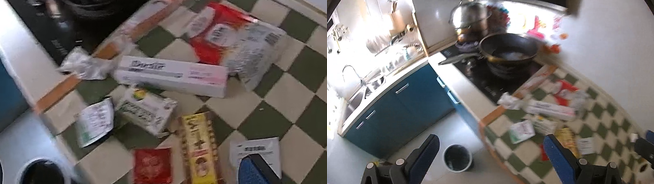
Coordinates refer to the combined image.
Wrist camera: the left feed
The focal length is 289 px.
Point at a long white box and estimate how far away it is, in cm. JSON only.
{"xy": [171, 75], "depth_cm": 40.6}
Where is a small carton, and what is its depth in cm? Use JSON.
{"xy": [146, 110], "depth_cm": 40.5}
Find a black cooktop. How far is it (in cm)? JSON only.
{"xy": [49, 25], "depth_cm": 63.3}
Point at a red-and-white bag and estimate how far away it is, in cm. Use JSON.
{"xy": [223, 34], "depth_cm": 43.6}
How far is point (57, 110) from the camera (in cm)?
48.4
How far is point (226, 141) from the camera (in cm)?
34.6
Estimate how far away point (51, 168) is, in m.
1.098
